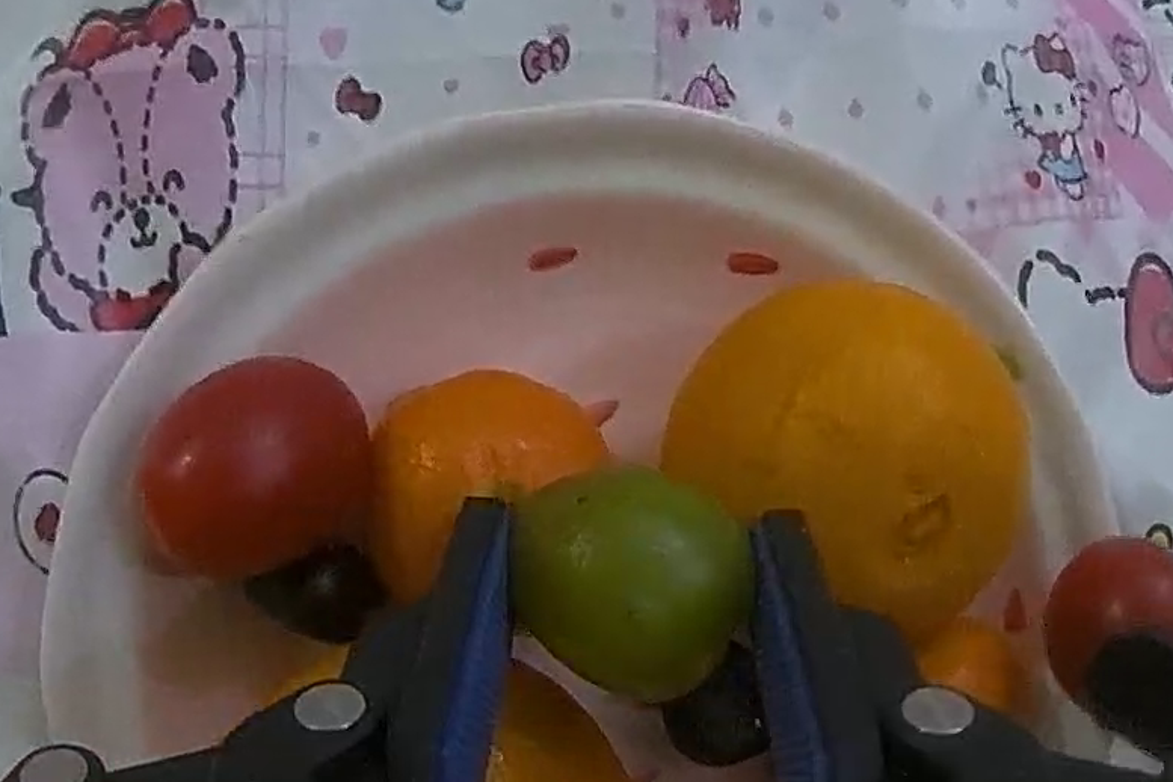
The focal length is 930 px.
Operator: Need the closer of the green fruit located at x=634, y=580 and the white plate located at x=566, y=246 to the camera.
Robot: the green fruit
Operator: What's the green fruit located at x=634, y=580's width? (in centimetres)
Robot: 3.1 cm
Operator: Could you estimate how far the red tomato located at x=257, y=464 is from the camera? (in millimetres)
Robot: 122 mm
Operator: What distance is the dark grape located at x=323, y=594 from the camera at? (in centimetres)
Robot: 13.4 cm
